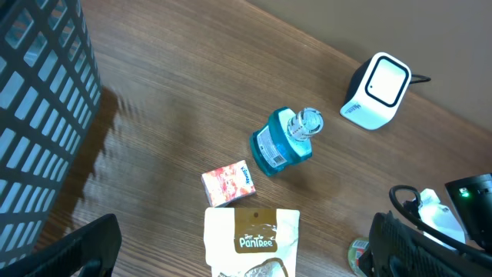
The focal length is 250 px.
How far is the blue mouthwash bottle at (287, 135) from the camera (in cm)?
32.0
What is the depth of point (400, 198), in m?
0.49
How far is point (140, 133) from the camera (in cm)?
39.7
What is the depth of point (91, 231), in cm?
7.9
